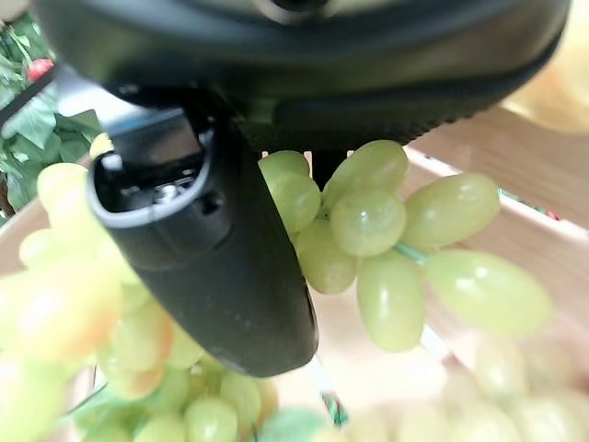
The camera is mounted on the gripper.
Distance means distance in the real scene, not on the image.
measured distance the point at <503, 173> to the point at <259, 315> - 4 inches.
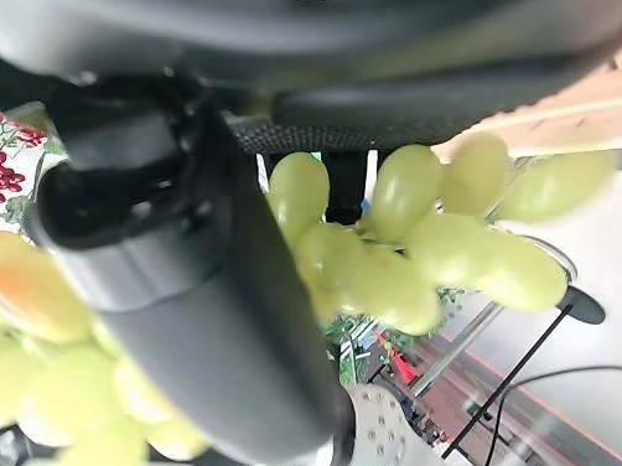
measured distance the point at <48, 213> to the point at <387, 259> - 3 inches.
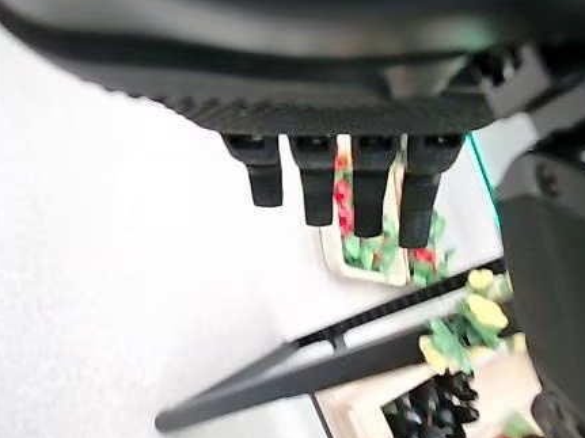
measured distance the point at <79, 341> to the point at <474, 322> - 21 inches.
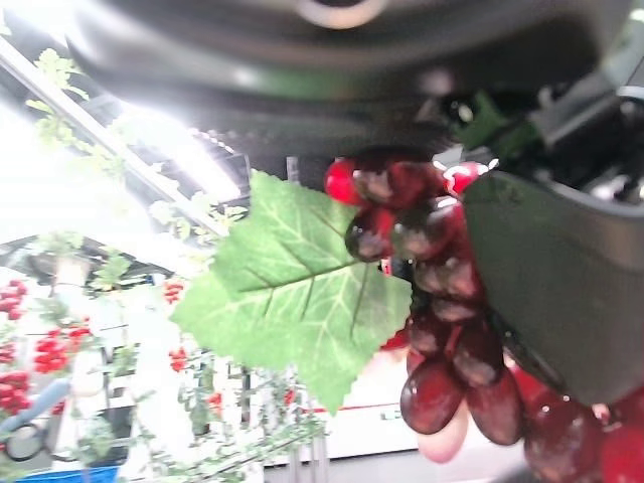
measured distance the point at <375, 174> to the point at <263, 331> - 3 inches.
